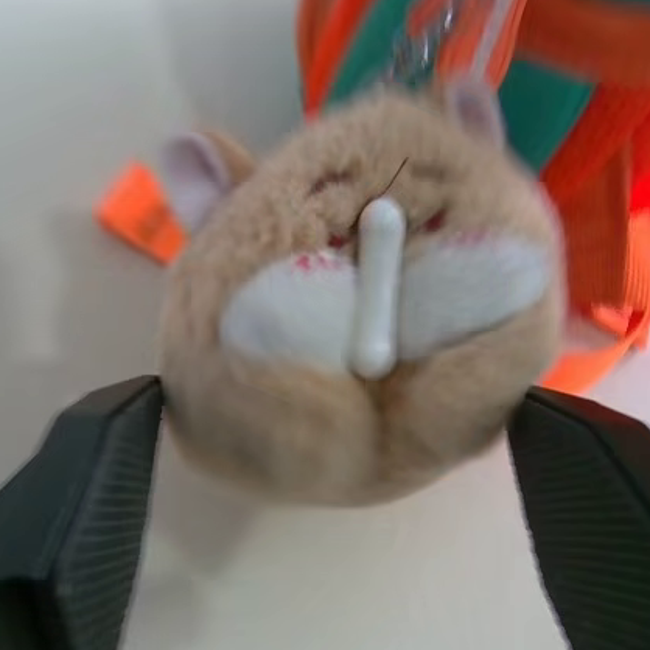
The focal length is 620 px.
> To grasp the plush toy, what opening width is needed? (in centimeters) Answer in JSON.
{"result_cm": 6.2}
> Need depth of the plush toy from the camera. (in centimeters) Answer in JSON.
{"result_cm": 8.9}
